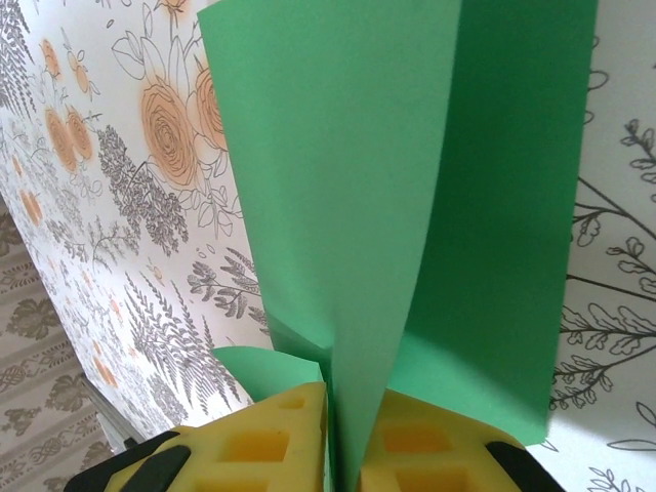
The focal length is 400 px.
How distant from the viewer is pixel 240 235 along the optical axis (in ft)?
0.476

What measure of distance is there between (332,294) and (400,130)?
1.99 inches

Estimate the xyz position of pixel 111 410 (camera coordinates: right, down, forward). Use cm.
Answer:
(-30.9, 23.2, 55.7)

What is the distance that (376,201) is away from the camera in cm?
8.6

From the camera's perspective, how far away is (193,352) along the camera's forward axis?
0.745 ft

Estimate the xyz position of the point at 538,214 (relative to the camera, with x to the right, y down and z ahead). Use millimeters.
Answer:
(37, -6, 71)

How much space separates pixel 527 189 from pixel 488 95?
1.8cm

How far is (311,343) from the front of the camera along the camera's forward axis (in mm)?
130

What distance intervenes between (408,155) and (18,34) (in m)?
0.272

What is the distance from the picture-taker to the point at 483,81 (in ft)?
0.227

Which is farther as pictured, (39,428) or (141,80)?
(39,428)

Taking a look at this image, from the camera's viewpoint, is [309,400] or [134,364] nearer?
[309,400]

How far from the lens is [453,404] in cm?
10.0

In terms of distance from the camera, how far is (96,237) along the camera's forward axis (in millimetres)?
276

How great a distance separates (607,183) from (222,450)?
74 mm

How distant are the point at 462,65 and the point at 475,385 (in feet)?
0.228

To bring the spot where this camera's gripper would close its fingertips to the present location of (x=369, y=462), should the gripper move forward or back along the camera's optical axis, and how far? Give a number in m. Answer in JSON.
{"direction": "back", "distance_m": 0.035}

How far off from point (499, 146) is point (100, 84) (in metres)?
0.181

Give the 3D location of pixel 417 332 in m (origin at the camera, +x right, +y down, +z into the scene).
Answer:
(0.021, 0.021, 0.099)

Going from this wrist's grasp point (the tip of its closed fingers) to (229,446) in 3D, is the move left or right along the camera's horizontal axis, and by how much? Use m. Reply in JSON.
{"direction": "left", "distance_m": 0.018}

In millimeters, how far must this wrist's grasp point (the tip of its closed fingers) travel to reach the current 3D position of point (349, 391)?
13

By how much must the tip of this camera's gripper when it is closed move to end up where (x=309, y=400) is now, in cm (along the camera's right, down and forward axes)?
(-0.6, -0.5, -1.5)

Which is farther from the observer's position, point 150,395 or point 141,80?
point 150,395

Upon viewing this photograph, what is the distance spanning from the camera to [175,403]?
0.972 feet

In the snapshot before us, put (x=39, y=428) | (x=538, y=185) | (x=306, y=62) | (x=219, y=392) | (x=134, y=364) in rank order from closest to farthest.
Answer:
1. (x=538, y=185)
2. (x=306, y=62)
3. (x=219, y=392)
4. (x=134, y=364)
5. (x=39, y=428)

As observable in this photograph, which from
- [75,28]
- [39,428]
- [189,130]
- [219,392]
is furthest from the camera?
[39,428]

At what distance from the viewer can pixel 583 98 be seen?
6.1 cm
